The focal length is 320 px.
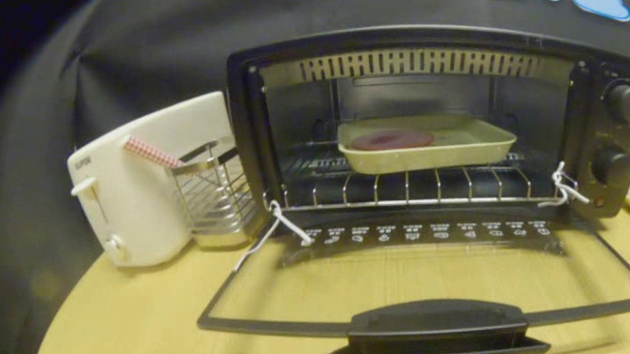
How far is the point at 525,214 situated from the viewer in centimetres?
23.1

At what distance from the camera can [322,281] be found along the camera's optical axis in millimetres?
242

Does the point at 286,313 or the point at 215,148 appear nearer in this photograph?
the point at 286,313

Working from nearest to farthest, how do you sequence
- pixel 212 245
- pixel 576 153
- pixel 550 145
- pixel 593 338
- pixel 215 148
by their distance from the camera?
pixel 593 338, pixel 576 153, pixel 550 145, pixel 212 245, pixel 215 148

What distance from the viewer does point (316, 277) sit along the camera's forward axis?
251 millimetres

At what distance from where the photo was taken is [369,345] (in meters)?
0.132

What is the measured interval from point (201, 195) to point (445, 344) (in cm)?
30.1

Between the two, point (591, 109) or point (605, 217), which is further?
point (605, 217)

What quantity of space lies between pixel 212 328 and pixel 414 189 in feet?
0.684

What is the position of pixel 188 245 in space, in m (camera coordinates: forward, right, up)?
(0.368, -0.168, -0.084)

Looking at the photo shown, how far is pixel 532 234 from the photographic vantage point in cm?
22.2

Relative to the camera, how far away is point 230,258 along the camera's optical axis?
1.028 feet

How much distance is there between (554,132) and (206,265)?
0.379 m

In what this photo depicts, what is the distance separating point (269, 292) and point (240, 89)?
0.193 meters

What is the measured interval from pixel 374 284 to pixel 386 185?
105 mm

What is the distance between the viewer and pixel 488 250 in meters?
0.228

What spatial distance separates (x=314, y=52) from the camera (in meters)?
0.226

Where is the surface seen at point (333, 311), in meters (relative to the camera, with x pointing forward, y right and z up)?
(0.206, 0.009, -0.110)

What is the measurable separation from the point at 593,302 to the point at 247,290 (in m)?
0.288

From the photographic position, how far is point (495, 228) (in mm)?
238

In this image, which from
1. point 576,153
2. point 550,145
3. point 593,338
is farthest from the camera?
point 550,145

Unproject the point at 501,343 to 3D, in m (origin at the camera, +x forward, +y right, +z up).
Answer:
(0.110, 0.089, -0.093)

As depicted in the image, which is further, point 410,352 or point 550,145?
point 550,145
